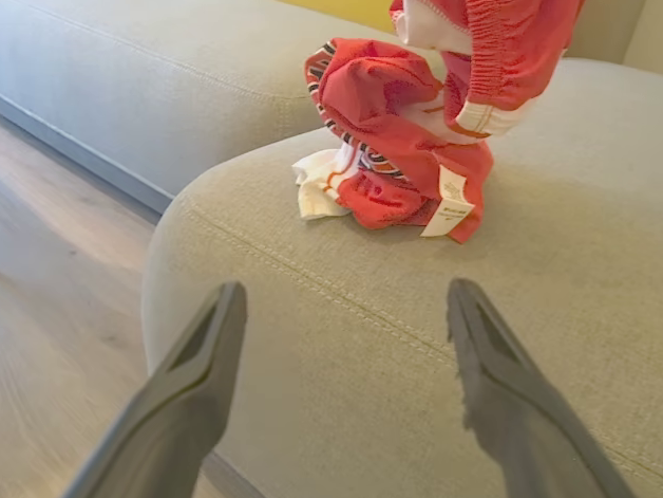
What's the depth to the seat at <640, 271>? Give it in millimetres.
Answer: 351 mm
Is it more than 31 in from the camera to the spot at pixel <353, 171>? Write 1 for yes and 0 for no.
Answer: 0
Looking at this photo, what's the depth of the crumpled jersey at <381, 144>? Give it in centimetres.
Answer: 34.9 cm
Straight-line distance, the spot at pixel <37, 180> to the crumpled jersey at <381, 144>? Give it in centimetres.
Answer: 97.9 cm
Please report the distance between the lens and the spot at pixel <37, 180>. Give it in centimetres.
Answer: 108.5 cm
